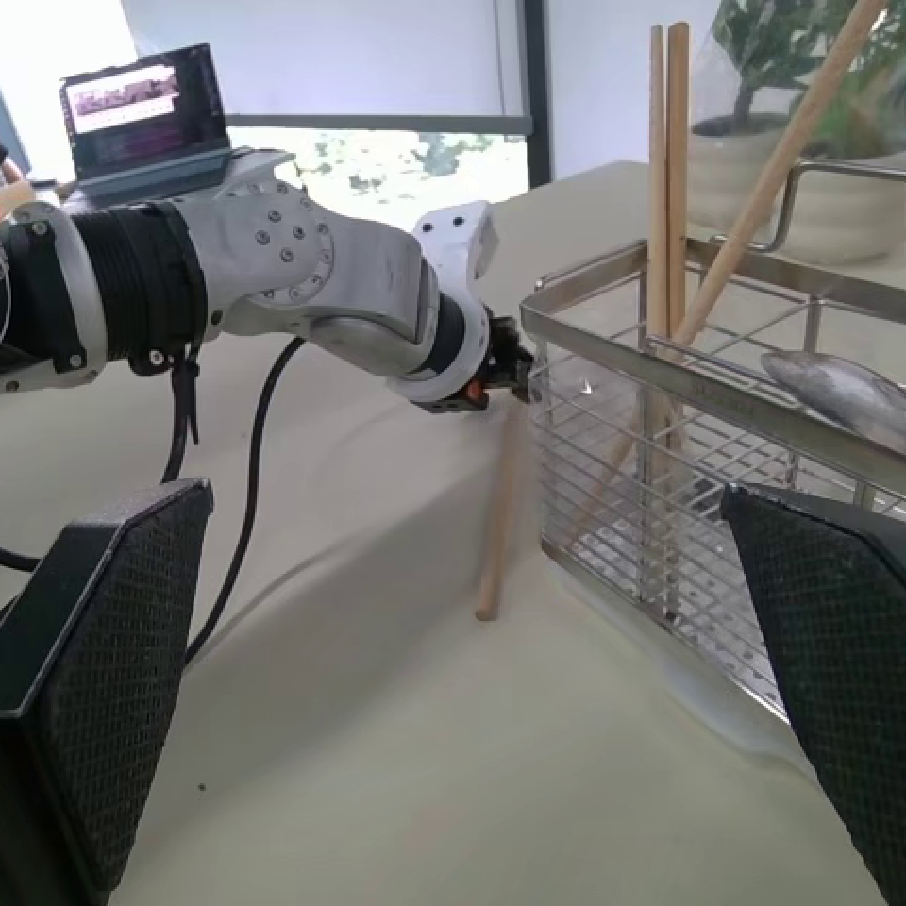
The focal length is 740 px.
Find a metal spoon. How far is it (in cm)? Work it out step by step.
Location: (852, 397)
Edges: (847, 427), (875, 372)
Span in pixels = √((875 − 847)² + (427 − 372)²) = 62 px
Physical span ≈ 1.6 cm
Distance from the camera = focal length × physical span / span in pixels = 740 × 1.6 / 62 = 19.1 cm
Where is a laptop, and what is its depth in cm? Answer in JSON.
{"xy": [144, 104], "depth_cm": 134.8}
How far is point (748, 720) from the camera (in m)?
0.273
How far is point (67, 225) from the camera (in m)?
0.257
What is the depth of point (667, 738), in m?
0.273
